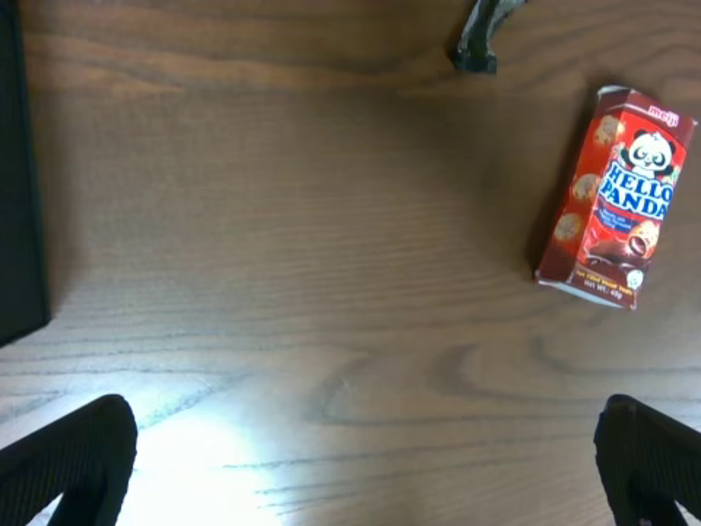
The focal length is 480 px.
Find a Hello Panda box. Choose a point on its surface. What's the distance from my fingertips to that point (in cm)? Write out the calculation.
Where the fingertips would meet: pixel (362, 434), depth ~ 9.5 cm
Hello Panda box: pixel (633, 155), depth ~ 32.3 cm
Ahead = object depth - fingertip depth = 32.3 - 9.5 = 22.8 cm
Right of the fingertips ~ 18.5 cm
Down from the fingertips ~ -10.7 cm
Distance = sqrt(ahead**2 + right**2 + down**2) = sqrt(22.8**2 + 18.5**2 + (-10.7)**2) = 31.3 cm
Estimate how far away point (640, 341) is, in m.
0.387
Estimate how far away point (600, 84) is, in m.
0.369
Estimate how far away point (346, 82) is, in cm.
31.9
